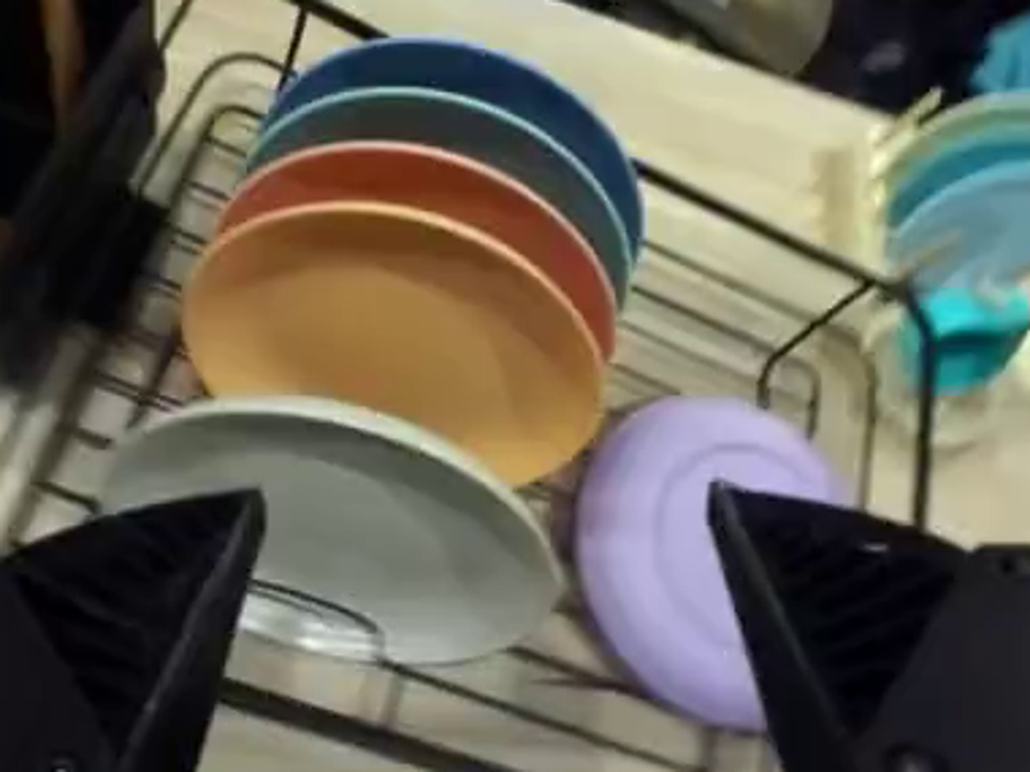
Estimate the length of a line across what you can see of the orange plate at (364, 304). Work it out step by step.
Physical size ≈ 16.5 cm
Opposite edges: (198, 265), (600, 387)
Apparent size = √((600 - 198)² + (387 - 265)²) = 420 px
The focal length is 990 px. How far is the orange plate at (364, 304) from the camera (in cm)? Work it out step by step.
Distance = focal length · physical size / apparent size = 990 · 16.5 / 420 = 38.9 cm
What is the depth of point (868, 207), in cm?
65.7
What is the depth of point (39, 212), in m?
0.35
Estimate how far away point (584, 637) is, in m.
0.50
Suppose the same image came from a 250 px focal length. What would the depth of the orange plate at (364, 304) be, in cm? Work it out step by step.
Distance = focal length · physical size / apparent size = 250 · 16.5 / 420 = 9.8 cm
